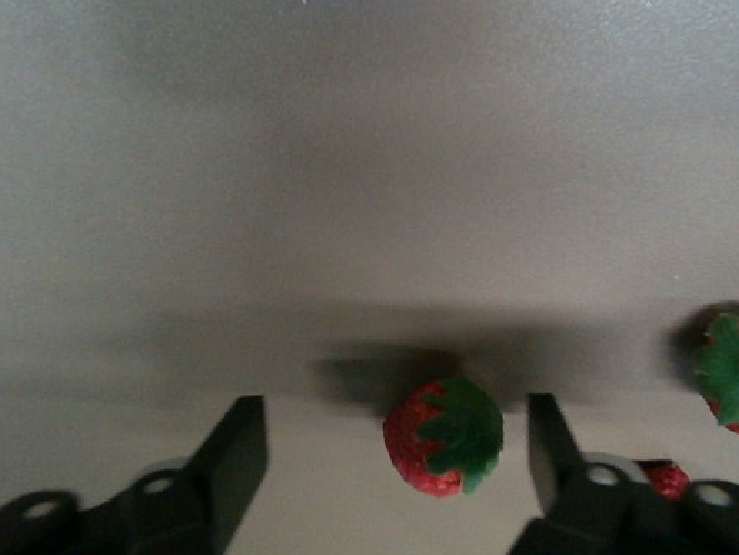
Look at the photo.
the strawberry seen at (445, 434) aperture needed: 32 mm
